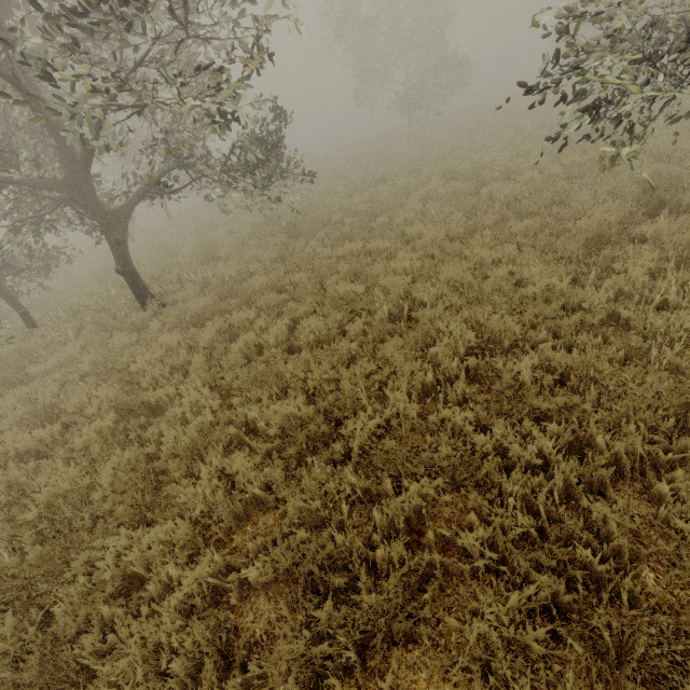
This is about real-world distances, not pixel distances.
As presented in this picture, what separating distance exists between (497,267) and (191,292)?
7.60 m

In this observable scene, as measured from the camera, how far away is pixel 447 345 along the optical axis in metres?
4.46

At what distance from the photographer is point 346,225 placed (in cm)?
1004

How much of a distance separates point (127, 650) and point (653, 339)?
5.94m

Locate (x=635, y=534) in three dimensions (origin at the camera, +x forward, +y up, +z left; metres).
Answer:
(2.70, -1.48, -2.27)

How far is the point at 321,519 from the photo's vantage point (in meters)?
3.35

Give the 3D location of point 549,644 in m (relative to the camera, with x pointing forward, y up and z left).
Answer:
(2.23, -1.94, -1.32)

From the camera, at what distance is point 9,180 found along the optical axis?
7668 mm

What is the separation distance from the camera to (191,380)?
19.8ft

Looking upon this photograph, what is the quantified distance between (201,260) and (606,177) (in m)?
12.0

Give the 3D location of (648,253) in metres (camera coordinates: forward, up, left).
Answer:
(4.74, 1.25, -4.17)

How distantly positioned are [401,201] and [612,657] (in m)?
11.2

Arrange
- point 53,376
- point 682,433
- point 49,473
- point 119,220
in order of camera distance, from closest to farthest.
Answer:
1. point 682,433
2. point 49,473
3. point 53,376
4. point 119,220

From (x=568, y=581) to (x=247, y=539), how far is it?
2.78 meters

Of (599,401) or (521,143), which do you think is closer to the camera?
(599,401)

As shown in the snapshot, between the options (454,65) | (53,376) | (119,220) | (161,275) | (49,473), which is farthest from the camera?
(454,65)

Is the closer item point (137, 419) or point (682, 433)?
point (682, 433)

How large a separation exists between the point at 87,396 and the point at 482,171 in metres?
12.1

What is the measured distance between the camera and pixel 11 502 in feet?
14.7

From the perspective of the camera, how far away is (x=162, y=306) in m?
9.53

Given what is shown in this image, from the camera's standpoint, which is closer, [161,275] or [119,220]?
[119,220]

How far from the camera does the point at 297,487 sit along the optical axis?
356 cm
